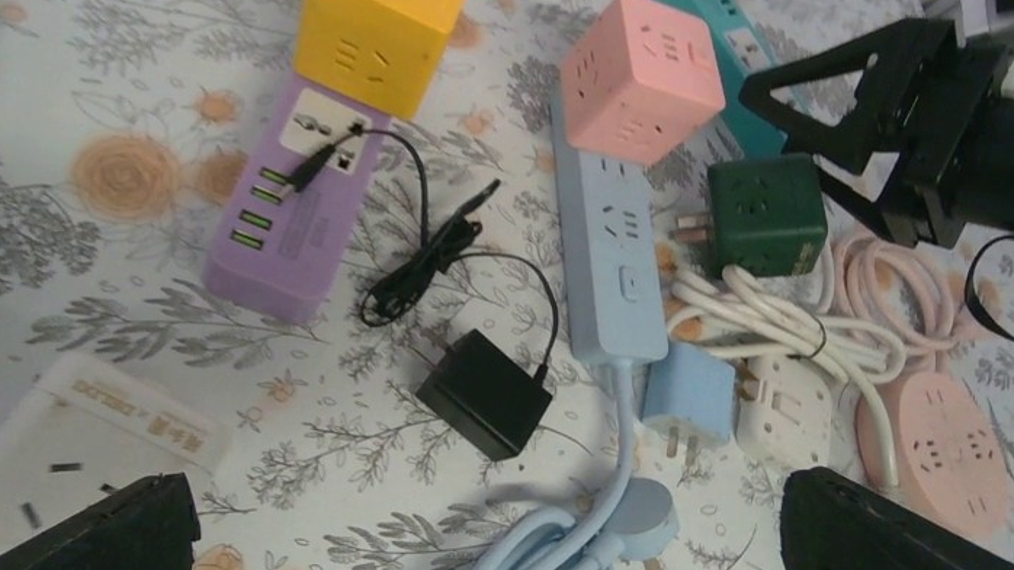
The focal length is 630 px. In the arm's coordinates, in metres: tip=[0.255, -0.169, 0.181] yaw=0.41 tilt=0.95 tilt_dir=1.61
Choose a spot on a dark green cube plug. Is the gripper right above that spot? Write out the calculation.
Dark green cube plug: at (766, 205)
Going straight down, the gripper lands at: (280, 542)
Gap right in the image: about 0.229 m
Gap up in the image: about 0.172 m
Image right, in the arm's axes = (cos(yaw), sin(yaw)) = (cos(0.41), sin(0.41)) = (0.917, 0.399)
Image up, in the arm's axes = (-sin(yaw), cos(yaw)) = (-0.399, 0.917)
Move = gap right * image right + gap up * image up = 0.229 * (0.917, 0.399) + 0.172 * (-0.399, 0.917) = (0.141, 0.249) m
New position = tip + move = (0.255, -0.169) + (0.141, 0.249) = (0.396, 0.080) m
Length of the move = sqrt(0.141^2 + 0.249^2) = 0.286 m
Lined up (within 0.02 m)? 0.286 >= 0.02, so no
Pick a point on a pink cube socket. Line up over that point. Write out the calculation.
Pink cube socket: at (638, 71)
Going straight down, the gripper lands at: (280, 542)
Gap right in the image: about 0.124 m
Gap up in the image: about 0.203 m
Image right, in the arm's axes = (cos(yaw), sin(yaw)) = (cos(0.41), sin(0.41)) = (0.917, 0.399)
Image up, in the arm's axes = (-sin(yaw), cos(yaw)) = (-0.399, 0.917)
Move = gap right * image right + gap up * image up = 0.124 * (0.917, 0.399) + 0.203 * (-0.399, 0.917) = (0.033, 0.236) m
New position = tip + move = (0.255, -0.169) + (0.033, 0.236) = (0.288, 0.067) m
Length of the move = sqrt(0.033^2 + 0.236^2) = 0.238 m
Already lined up (within 0.02 m)? 0.238 >= 0.02, so no
